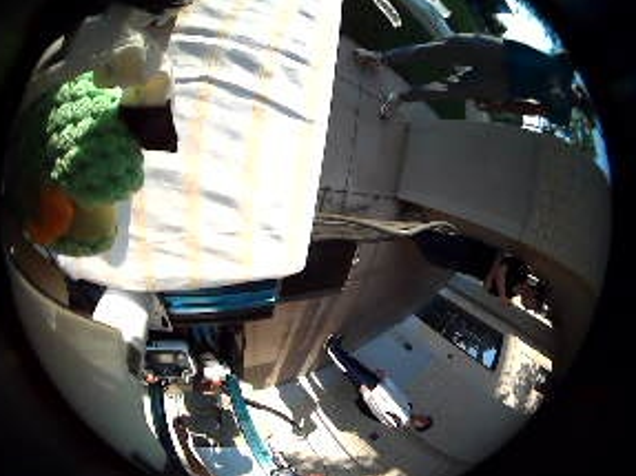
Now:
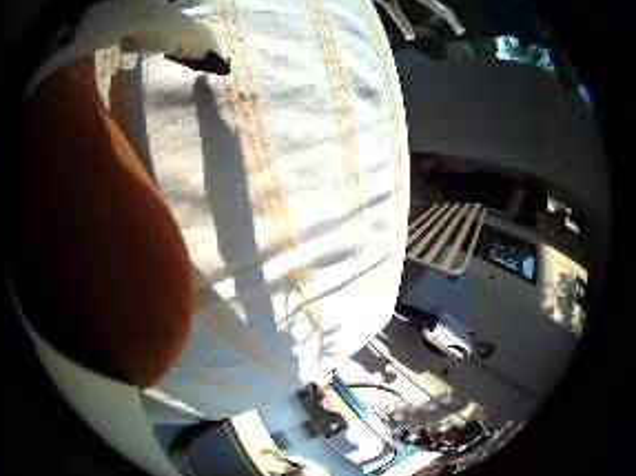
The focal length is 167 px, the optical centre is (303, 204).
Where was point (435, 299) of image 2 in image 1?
[382, 366]
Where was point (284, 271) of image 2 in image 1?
[211, 46]
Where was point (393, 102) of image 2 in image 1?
[326, 28]
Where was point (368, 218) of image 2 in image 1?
[280, 62]
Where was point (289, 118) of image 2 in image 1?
[255, 3]
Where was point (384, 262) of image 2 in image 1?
[289, 120]
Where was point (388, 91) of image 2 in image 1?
[324, 23]
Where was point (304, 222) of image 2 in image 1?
[237, 32]
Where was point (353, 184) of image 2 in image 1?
[275, 37]
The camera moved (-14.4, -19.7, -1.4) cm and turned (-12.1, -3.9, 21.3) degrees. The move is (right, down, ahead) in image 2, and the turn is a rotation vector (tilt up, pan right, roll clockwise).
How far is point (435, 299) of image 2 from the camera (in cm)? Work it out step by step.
Match in image 1: (382, 366)
Lens distortion: too large to triangulate
Depth by eye ≈ 248.4 cm
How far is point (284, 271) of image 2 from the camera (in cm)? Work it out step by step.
Match in image 1: (211, 46)
Lens distortion: too large to triangulate
Depth by eye ≈ 11.0 cm
